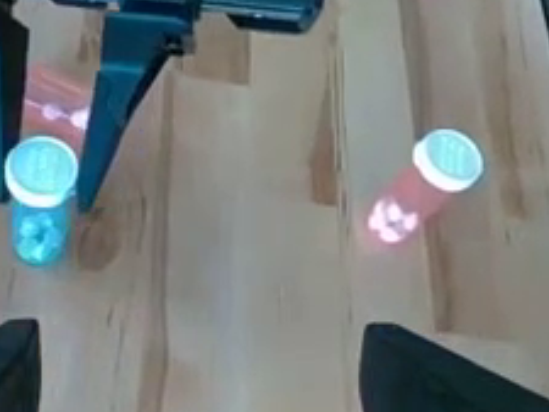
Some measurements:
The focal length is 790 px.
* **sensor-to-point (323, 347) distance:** 0.349 metres
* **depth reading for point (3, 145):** 0.289 metres
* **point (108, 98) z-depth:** 0.282 metres
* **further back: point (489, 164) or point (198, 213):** point (489, 164)
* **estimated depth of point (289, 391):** 0.334 metres
